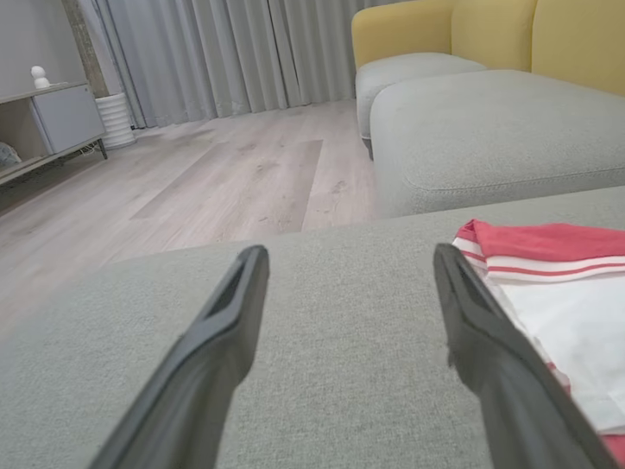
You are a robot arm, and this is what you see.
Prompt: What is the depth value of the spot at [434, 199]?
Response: about 0.60 m

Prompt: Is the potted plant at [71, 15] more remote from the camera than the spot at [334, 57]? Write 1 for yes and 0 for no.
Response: 0

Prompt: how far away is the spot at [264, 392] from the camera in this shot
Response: about 0.25 m

